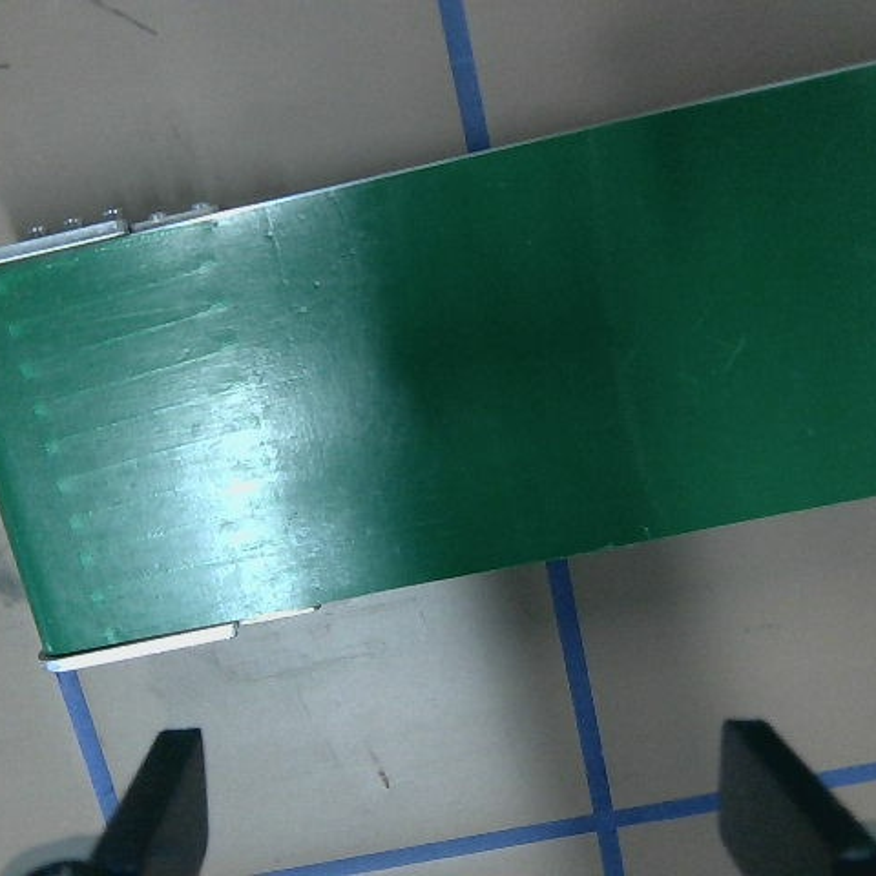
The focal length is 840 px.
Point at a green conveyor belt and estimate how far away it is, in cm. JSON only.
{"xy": [679, 320], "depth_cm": 30.3}
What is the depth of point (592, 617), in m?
0.39
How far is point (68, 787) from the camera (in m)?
0.42
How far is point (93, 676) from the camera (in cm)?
40.7
